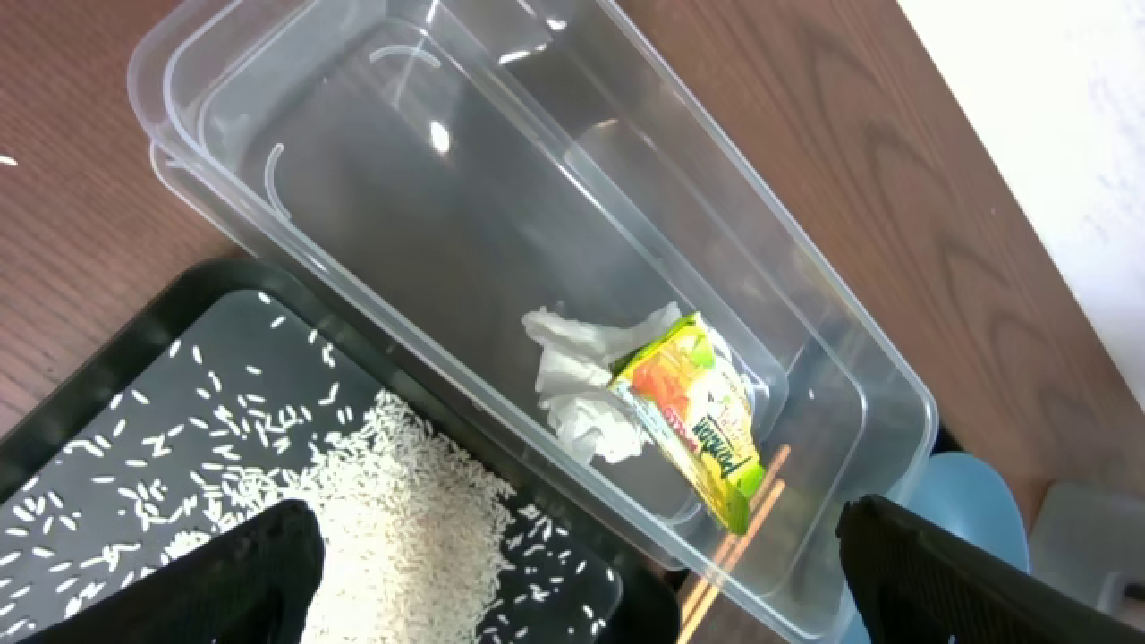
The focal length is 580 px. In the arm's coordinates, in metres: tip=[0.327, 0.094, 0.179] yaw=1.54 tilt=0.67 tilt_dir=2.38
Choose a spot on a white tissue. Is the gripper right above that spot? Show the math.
White tissue: at (582, 346)
Going straight down, the gripper lands at: (379, 406)
Gap right in the image: about 0.088 m
Gap up in the image: about 0.028 m
Image right, in the arm's axes = (cos(yaw), sin(yaw)) = (cos(1.54), sin(1.54)) = (0.031, 1.000)
Image up, in the arm's axes = (-sin(yaw), cos(yaw)) = (-1.000, 0.031)
Move = gap right * image right + gap up * image up = 0.088 * (0.031, 1.000) + 0.028 * (-1.000, 0.031) = (-0.025, 0.089) m
Goal = tip + move = (0.327, 0.094) + (-0.025, 0.089) = (0.302, 0.183) m
Distance to move = sqrt((-0.025)^2 + 0.089^2) = 0.092 m
Lined up (within 0.02 m)? 0.092 >= 0.02, so no
